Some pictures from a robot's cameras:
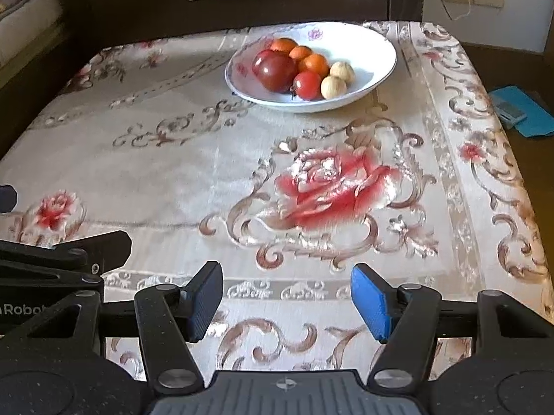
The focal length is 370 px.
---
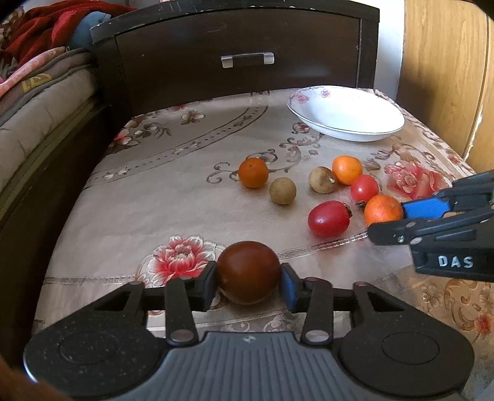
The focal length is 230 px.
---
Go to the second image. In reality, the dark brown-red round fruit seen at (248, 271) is 3.7 cm wide.
